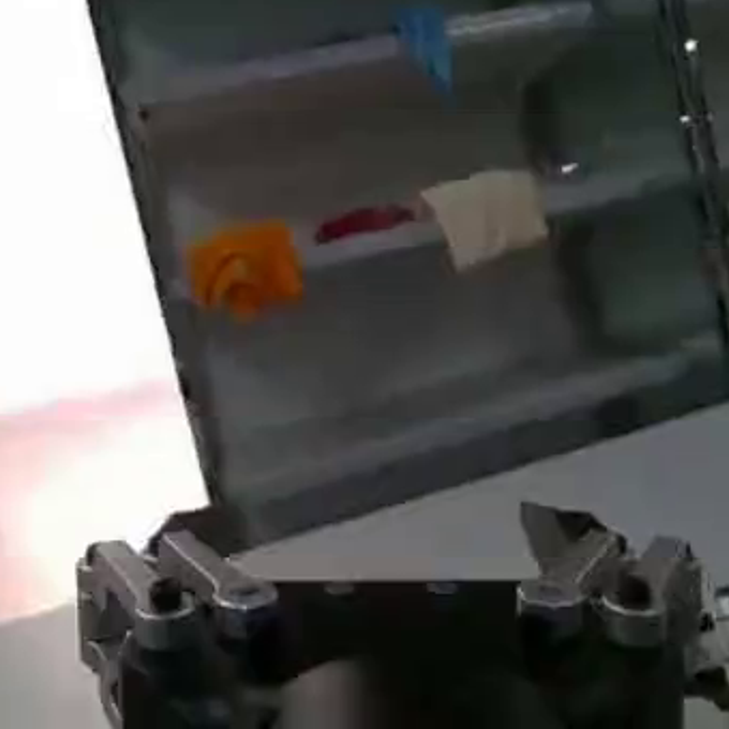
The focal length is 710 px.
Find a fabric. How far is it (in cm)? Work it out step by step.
Position in the image: (487, 206)
Edges: (475, 175), (502, 254)
Apparent span = sqrt((502 - 475)**2 + (254 - 175)**2) = 83 px
True span ~ 15.2 cm
Depth = focal length * true span / apparent span = 710 * 15.2 / 83 = 130.0 cm
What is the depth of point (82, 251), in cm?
172.1
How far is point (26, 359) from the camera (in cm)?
171.6
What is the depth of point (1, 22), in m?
1.689
